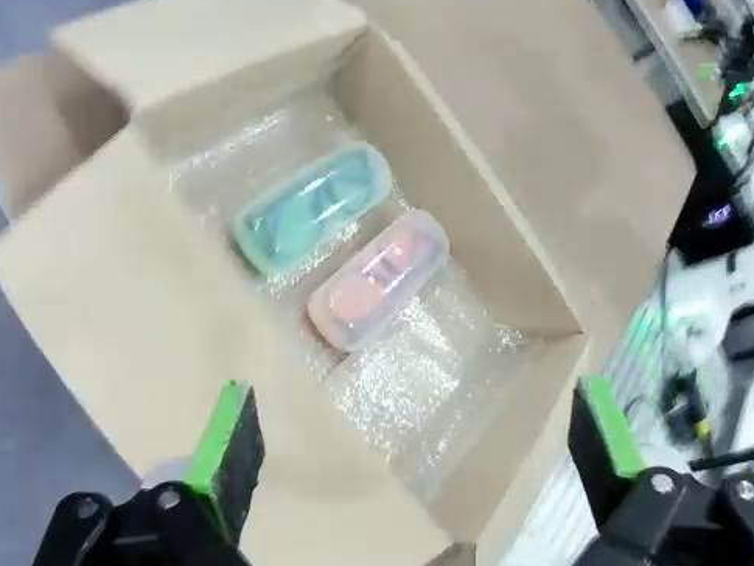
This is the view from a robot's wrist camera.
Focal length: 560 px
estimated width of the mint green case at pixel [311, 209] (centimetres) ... 6
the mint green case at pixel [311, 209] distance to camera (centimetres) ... 46
